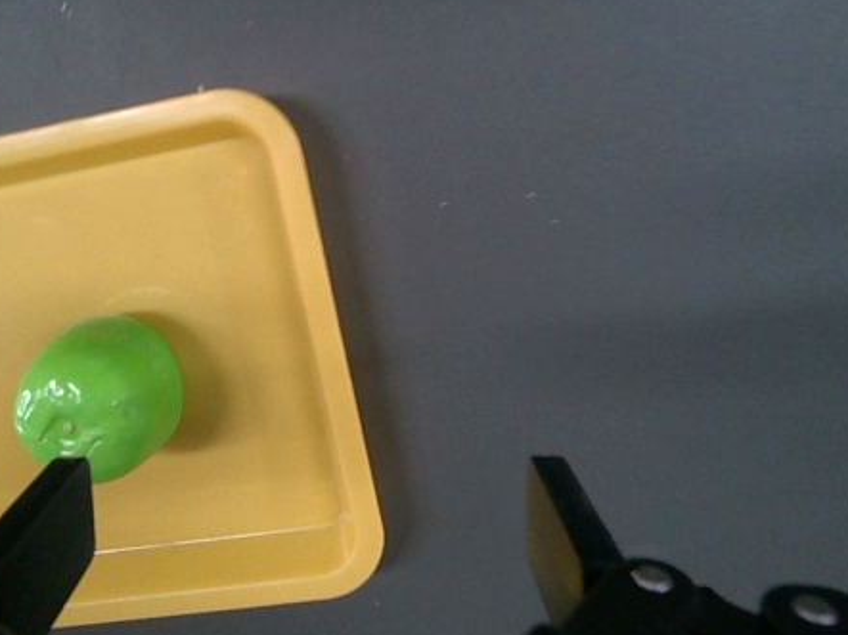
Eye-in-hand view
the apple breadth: 8.0 centimetres
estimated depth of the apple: 33.5 centimetres
